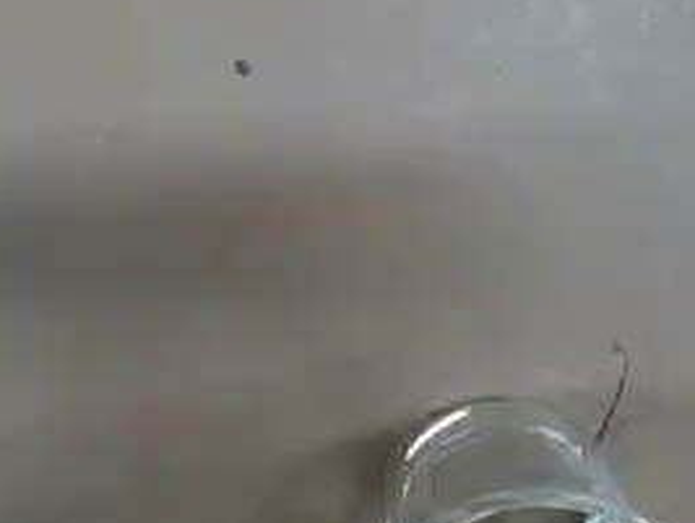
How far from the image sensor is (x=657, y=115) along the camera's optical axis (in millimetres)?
192

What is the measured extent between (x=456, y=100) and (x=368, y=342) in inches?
1.98

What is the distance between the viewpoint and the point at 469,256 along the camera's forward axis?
19.7 centimetres

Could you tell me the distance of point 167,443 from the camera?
204 millimetres

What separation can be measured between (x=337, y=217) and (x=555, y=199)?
43mm

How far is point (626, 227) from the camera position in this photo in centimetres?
19.5

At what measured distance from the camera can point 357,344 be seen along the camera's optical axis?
0.200 metres

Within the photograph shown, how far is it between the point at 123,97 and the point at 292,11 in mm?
36

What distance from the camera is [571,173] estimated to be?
19.4cm

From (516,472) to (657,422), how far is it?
30mm

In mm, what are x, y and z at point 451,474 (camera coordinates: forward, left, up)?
(203, -21, -43)

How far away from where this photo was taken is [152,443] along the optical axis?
8.03 inches

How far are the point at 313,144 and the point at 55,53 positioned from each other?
0.052 meters

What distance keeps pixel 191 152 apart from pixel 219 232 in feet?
0.054

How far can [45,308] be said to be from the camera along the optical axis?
0.201 metres

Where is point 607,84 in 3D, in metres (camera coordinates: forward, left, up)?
(0.192, -0.050, 0.034)

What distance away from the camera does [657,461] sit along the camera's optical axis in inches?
7.92

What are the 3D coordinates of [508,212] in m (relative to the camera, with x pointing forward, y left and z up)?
(0.196, -0.031, 0.010)
